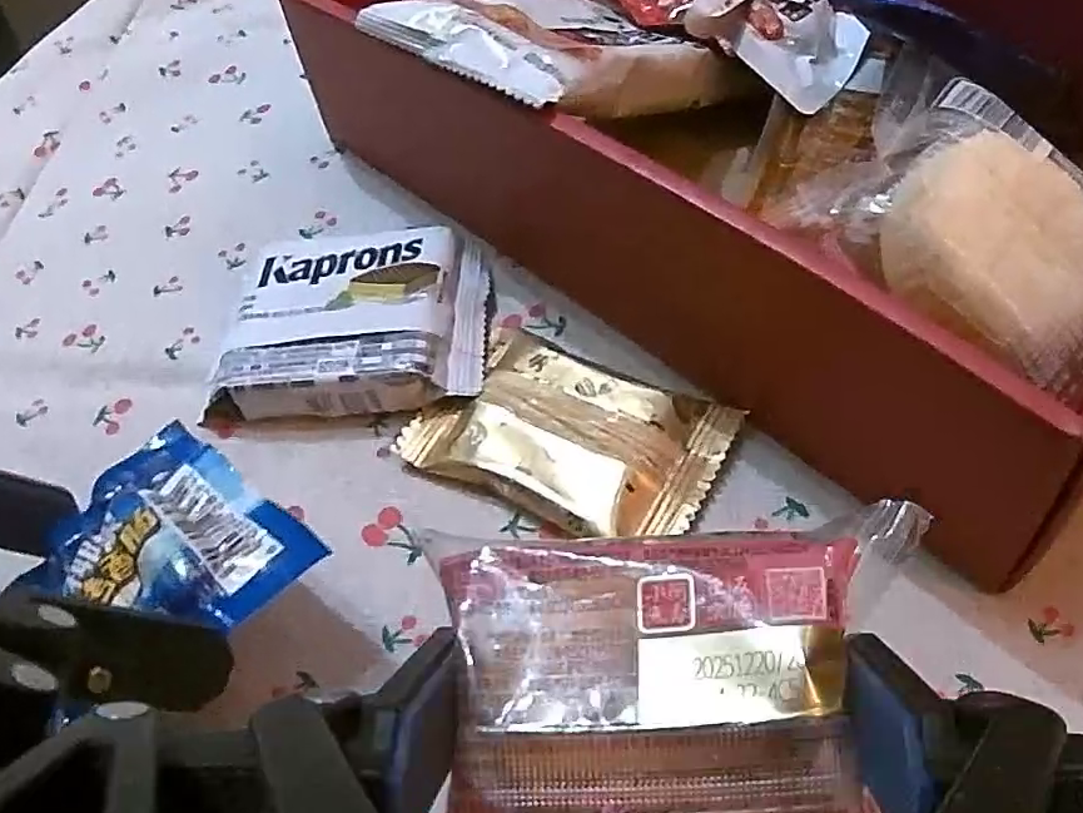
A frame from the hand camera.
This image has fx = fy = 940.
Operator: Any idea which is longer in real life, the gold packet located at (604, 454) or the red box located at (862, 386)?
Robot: The red box
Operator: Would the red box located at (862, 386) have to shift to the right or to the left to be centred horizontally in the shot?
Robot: Left
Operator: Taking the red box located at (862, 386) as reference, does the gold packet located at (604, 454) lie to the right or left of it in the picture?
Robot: Left
